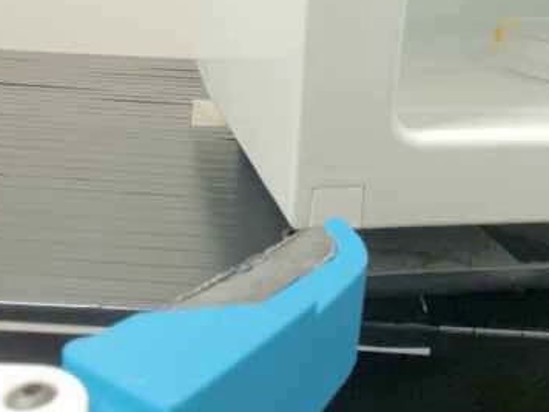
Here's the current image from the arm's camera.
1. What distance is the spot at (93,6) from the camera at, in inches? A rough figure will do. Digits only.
40
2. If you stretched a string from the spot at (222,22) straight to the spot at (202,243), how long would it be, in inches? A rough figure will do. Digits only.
5
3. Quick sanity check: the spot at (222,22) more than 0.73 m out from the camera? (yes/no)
no
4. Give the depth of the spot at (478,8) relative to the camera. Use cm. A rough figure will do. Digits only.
51
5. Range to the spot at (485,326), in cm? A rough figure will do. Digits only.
27
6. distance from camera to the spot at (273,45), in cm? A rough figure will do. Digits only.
26
